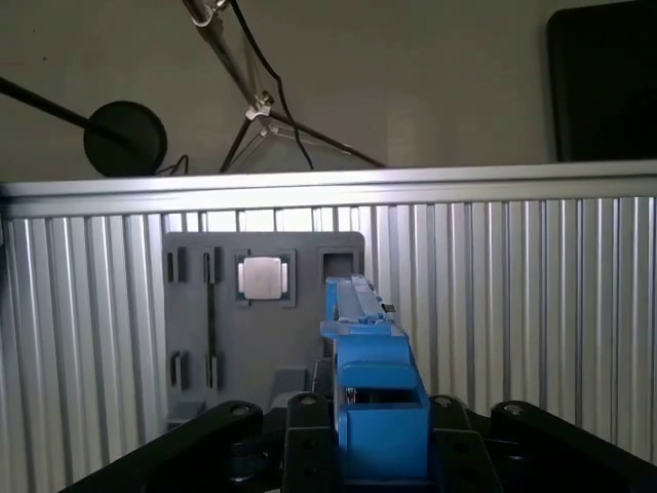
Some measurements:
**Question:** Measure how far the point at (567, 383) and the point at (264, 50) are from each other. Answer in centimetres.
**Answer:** 116.8 centimetres

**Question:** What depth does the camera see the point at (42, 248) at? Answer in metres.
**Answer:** 0.421 metres

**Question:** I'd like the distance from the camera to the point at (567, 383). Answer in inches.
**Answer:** 17.2 inches

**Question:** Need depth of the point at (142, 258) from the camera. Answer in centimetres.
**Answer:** 42.3 centimetres

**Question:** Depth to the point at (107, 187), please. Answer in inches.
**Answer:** 16.4 inches

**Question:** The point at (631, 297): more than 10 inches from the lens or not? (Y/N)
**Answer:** Y

